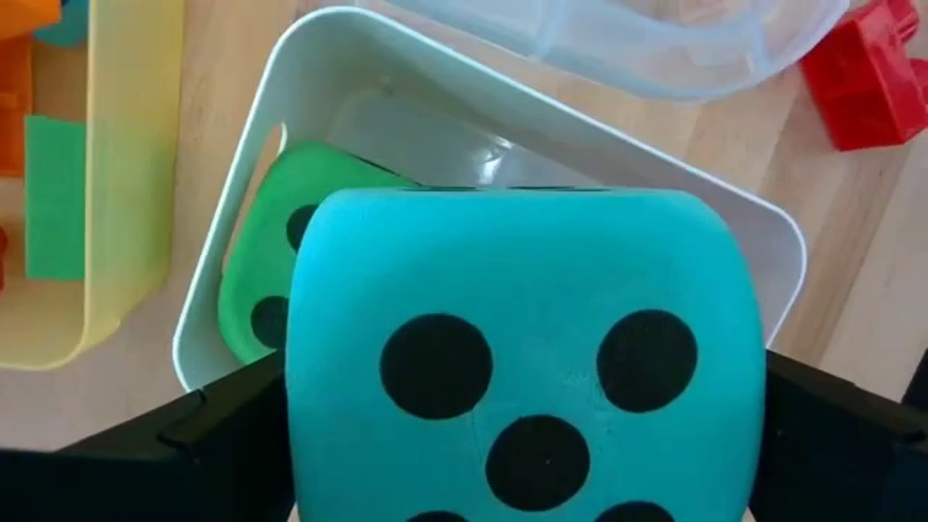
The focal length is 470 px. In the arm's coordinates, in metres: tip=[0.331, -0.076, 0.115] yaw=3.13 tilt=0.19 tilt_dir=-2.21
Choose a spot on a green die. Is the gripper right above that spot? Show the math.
Green die: pixel (268, 261)
Where the gripper would land: (511, 346)
Gap right in the picture ≈ -0.068 m
Gap up in the picture ≈ 0.013 m
Picture right, in the arm's axes = (cos(yaw), sin(yaw)) = (cos(3.13), sin(3.13)) = (-1.000, 0.012)
Picture up, in the arm's axes = (-sin(yaw), cos(yaw)) = (-0.012, -1.000)
Move = gap right · picture right + gap up · picture up = -0.068 · (-1.000, 0.012) + 0.013 · (-0.012, -1.000) = (0.068, -0.014) m
New position = tip + move = (0.331, -0.076) + (0.068, -0.014) = (0.399, -0.090) m
Length of the move = √(0.068² + (-0.014)²) = 0.069 m
Lined up (within 0.02 m)? 0.069 ≥ 0.02, so no
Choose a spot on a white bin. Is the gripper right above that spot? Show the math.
White bin: pixel (303, 73)
Where the gripper would land: (511, 346)
Gap right in the picture ≈ -0.058 m
Gap up in the picture ≈ 0.073 m
Picture right, in the arm's axes = (cos(yaw), sin(yaw)) = (cos(3.13), sin(3.13)) = (-1.000, 0.012)
Picture up, in the arm's axes = (-sin(yaw), cos(yaw)) = (-0.012, -1.000)
Move = gap right · picture right + gap up · picture up = -0.058 · (-1.000, 0.012) + 0.073 · (-0.012, -1.000) = (0.057, -0.074) m
New position = tip + move = (0.331, -0.076) + (0.057, -0.074) = (0.388, -0.150) m
Length of the move = √(0.057² + (-0.074)²) = 0.093 m
Lined up (within 0.02 m)? 0.093 ≥ 0.02, so no
